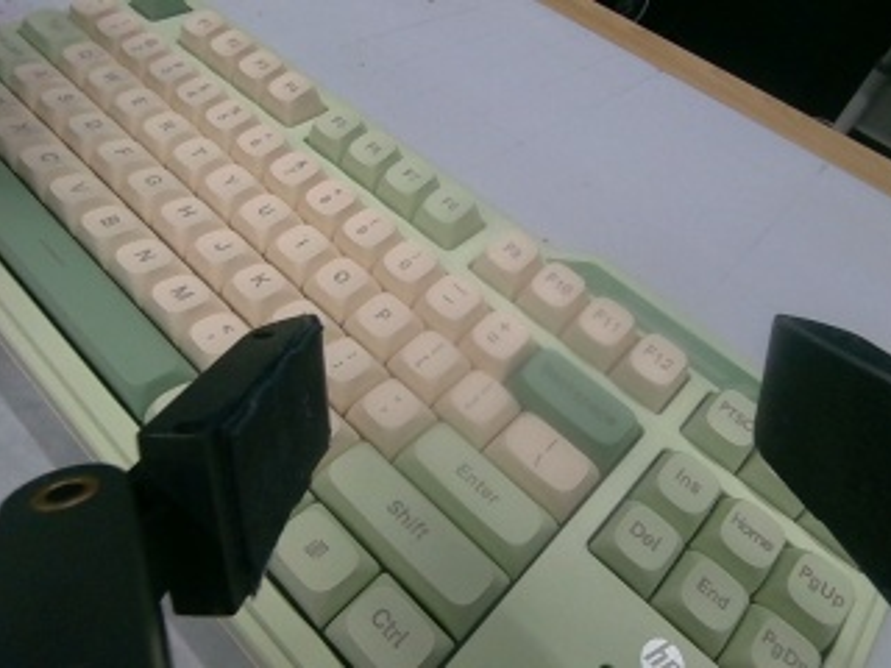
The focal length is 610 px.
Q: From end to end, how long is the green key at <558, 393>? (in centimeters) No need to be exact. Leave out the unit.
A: 4
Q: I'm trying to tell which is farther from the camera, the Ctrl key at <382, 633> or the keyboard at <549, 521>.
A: keyboard
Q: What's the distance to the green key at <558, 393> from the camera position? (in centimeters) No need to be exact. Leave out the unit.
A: 17
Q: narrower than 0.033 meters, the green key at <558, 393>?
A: Yes
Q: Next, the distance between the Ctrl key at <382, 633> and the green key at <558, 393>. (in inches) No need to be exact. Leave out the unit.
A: 3
